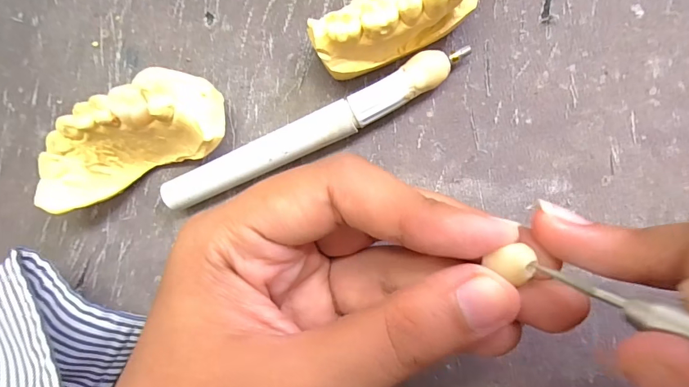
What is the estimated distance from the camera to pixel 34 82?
16.4 centimetres

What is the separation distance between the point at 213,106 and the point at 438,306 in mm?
94

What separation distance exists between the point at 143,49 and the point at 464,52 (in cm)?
11.8

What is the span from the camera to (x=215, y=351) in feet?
0.303

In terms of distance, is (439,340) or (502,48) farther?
(502,48)

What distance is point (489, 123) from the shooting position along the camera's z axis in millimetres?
138

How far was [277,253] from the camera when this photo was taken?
0.336 feet

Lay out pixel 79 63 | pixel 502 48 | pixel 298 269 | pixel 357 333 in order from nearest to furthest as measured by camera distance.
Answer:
1. pixel 357 333
2. pixel 298 269
3. pixel 502 48
4. pixel 79 63

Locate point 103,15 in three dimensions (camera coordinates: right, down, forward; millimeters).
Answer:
(-94, -69, 158)

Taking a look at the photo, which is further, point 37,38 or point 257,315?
point 37,38

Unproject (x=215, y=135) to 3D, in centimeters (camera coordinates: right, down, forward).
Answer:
(-4.3, -1.9, 13.5)

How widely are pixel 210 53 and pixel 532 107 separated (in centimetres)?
11.6

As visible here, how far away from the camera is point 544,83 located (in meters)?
0.135

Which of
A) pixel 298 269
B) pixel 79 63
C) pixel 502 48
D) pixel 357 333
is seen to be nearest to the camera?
pixel 357 333

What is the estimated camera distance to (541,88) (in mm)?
135

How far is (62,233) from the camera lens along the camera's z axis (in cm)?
16.3

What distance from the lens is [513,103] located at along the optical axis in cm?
13.6

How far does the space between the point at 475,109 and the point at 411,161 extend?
2.7 centimetres

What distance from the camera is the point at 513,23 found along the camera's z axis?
136 mm

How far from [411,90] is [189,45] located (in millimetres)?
85

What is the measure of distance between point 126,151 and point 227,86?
0.139 feet

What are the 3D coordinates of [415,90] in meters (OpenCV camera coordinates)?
(0.023, -0.033, 0.132)

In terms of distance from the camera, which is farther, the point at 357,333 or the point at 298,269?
the point at 298,269
